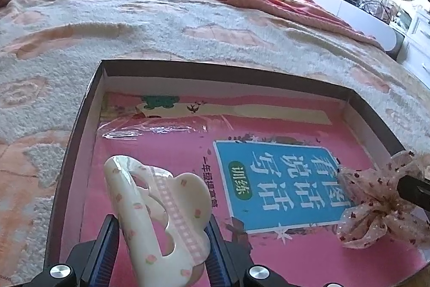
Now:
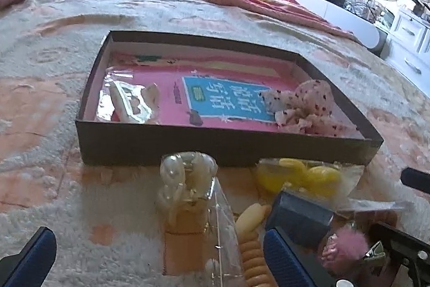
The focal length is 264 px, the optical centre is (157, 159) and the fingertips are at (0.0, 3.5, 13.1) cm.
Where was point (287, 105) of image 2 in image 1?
[364, 196]
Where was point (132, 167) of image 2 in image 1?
out of view
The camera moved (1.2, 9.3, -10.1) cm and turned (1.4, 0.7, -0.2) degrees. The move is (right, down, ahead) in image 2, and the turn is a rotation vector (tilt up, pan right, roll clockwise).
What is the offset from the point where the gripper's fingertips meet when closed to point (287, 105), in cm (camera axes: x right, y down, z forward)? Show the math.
Same point in image 1: (364, 196)
Lens distortion: too large to triangulate
Depth by eye ≈ 25.5 cm
Right of the camera ≈ 13.9 cm
Down from the camera ≈ -5.8 cm
From the fingertips = (right, down, depth) - fingertips = (13.9, -5.8, 25.5) - (0.0, 3.5, 13.1) = (13.9, -9.3, 12.4) cm
Between the fingers? no
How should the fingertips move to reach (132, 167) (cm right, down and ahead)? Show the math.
Same point in image 1: out of view, so can't triangulate
Depth by eye ≈ 20.0 cm
Right of the camera = (x - centre x) · depth / focal length = (132 - 157) · 20.0 / 264 = -1.9 cm
Down from the camera = (y - centre y) · depth / focal length = (167 - 159) · 20.0 / 264 = 0.6 cm
From the fingertips = (right, down, depth) - fingertips = (-1.9, 0.6, 20.0) - (0.0, 3.5, 13.1) = (-1.9, -2.9, 6.9) cm
Between the fingers? no
